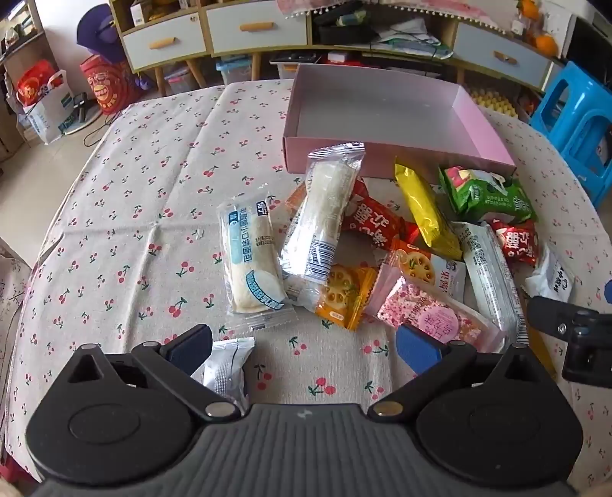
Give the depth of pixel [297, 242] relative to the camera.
20.8 centimetres
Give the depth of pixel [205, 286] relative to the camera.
22.4 centimetres
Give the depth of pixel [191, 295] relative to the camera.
22.0 centimetres
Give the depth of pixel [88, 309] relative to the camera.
21.5 centimetres
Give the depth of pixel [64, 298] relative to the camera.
22.0 centimetres
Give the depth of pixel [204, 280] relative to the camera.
22.7 centimetres
